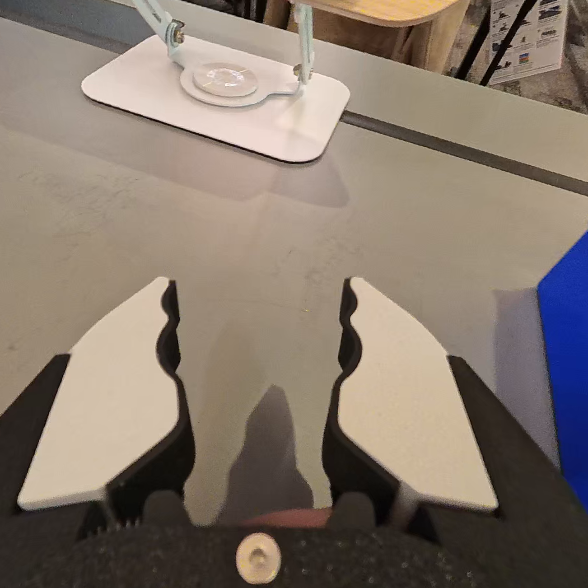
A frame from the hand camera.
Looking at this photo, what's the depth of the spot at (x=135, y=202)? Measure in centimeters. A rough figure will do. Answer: 25
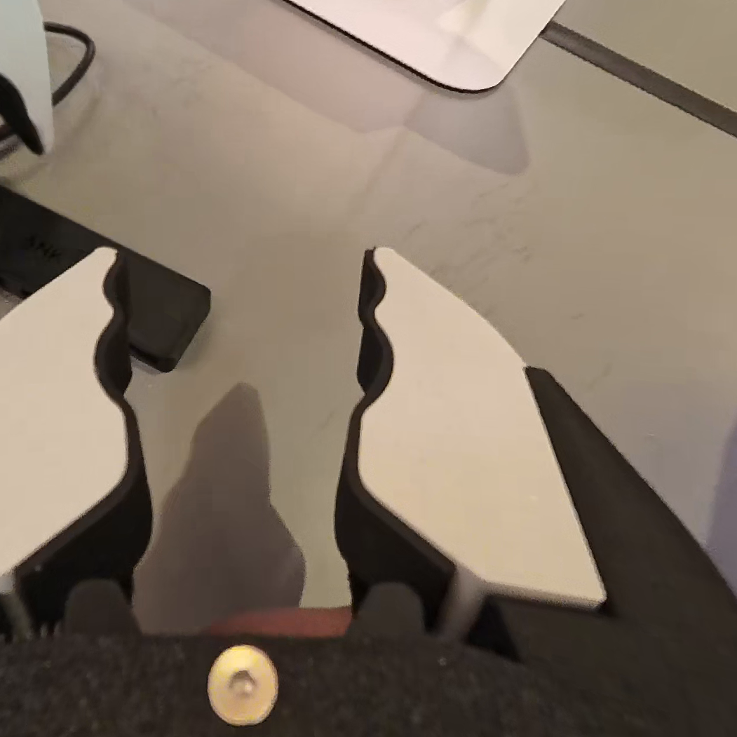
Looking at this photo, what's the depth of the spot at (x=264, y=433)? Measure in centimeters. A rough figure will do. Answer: 18
